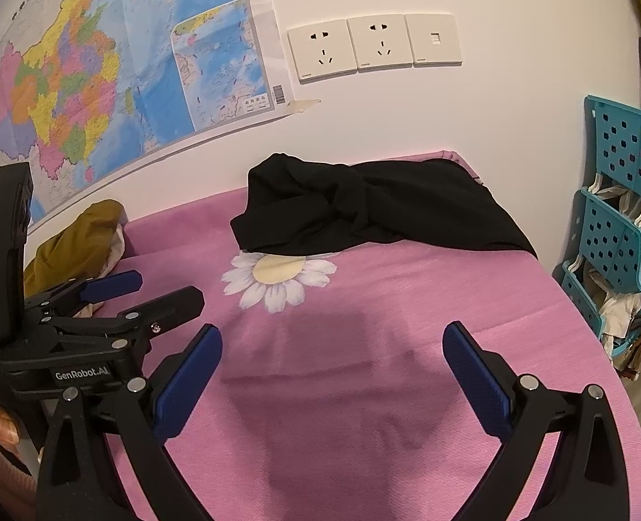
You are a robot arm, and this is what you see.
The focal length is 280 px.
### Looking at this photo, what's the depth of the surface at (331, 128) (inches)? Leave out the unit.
14.8

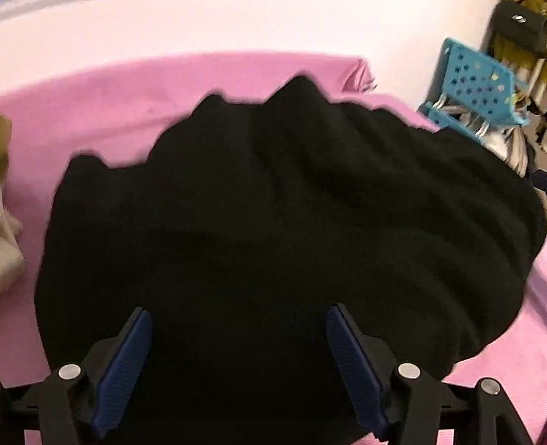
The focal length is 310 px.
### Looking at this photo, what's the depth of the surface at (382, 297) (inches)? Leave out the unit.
5.2

